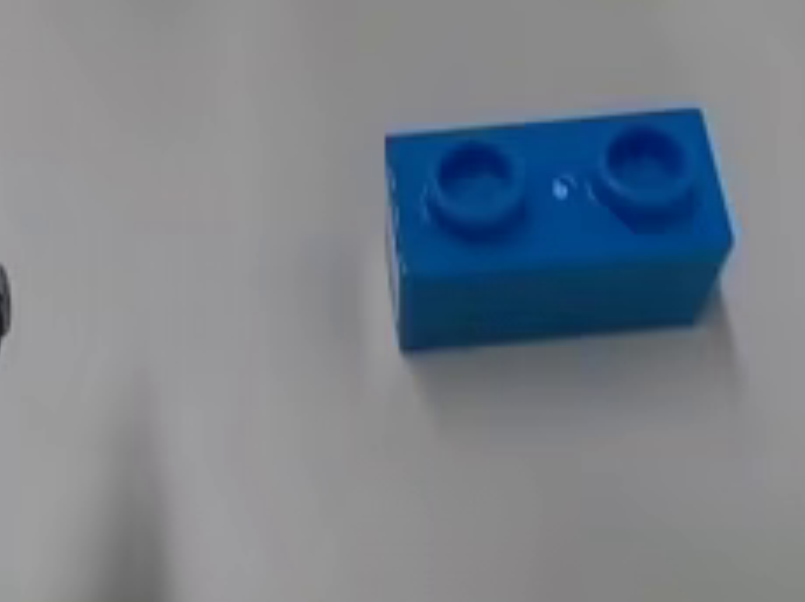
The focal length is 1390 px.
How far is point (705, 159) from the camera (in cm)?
13.8
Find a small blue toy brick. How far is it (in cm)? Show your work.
Location: (554, 229)
Edges: (388, 244), (730, 214)
Size in pixels = sqrt((730 - 388)**2 + (244 - 214)**2) = 343 px
Actual size ~ 3.4 cm
Depth = focal length * actual size / size in pixels = 1390 * 3.4 / 343 = 13.8 cm
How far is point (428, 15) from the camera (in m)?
0.18
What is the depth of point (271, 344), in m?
0.16
